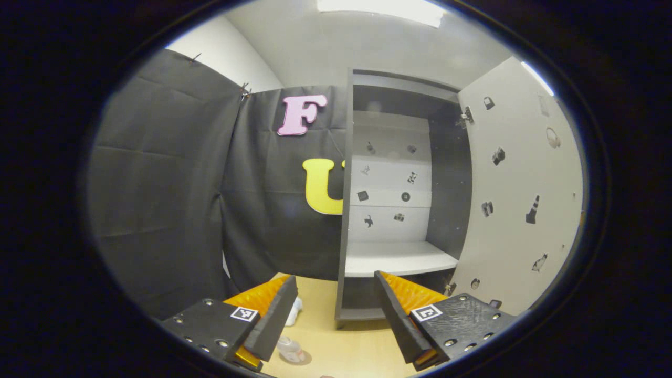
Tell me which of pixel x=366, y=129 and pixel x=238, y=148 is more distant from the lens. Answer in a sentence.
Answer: From the camera's viewpoint, the farther of pixel x=366, y=129 and pixel x=238, y=148 is pixel x=238, y=148.
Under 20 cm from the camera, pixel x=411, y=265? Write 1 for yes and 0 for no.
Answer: 0
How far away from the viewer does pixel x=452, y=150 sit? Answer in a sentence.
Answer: The range from the camera to pixel x=452, y=150 is 48.1 cm.
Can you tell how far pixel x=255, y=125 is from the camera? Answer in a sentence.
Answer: The distance between the lens and pixel x=255, y=125 is 91.0 cm.
